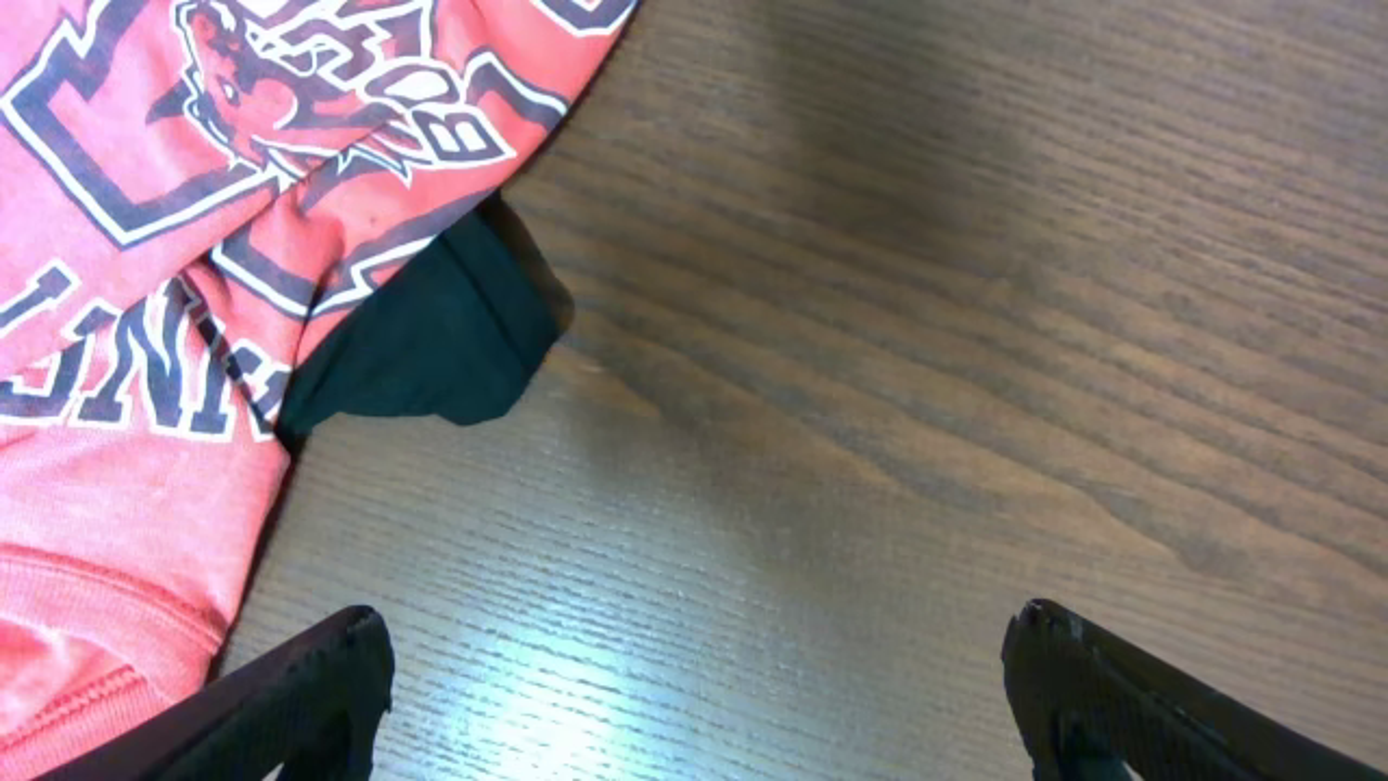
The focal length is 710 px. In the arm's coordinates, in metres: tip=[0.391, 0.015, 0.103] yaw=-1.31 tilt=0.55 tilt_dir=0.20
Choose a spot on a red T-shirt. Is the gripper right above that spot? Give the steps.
Red T-shirt: pixel (252, 142)
Where the gripper would land: (680, 542)
Error right in the picture ≈ -0.116 m
Error up in the picture ≈ 0.107 m
Picture right, in the arm's axes = (cos(yaw), sin(yaw)) = (cos(-1.31), sin(-1.31)) = (0.258, -0.966)
Picture up, in the arm's axes = (-sin(yaw), cos(yaw)) = (0.966, 0.258)
Move = error right × picture right + error up × picture up = -0.116 × (0.258, -0.966) + 0.107 × (0.966, 0.258) = (0.073, 0.140) m
Target = tip + move = (0.391, 0.015) + (0.073, 0.140) = (0.464, 0.155) m
Length of the move = √(0.073² + 0.140²) = 0.158 m
Lined up (within 0.02 m)? 0.158 ≥ 0.02, so no
